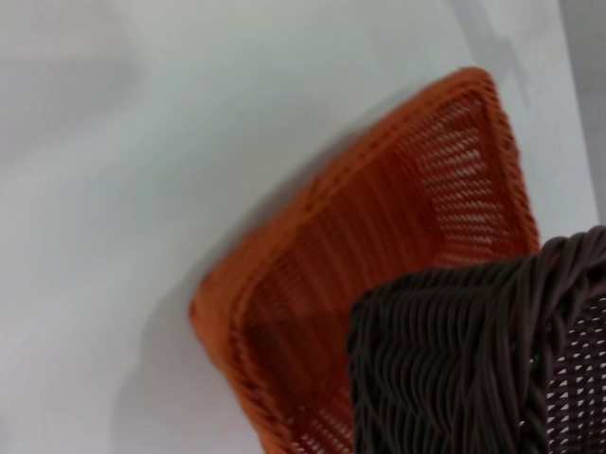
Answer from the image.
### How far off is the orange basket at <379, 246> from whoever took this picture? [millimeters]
464 millimeters

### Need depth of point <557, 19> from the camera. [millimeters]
678 millimeters

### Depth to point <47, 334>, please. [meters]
0.304 meters

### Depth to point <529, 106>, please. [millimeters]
639 millimeters

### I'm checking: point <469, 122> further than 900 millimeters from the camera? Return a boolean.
false

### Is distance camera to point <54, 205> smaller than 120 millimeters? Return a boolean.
false

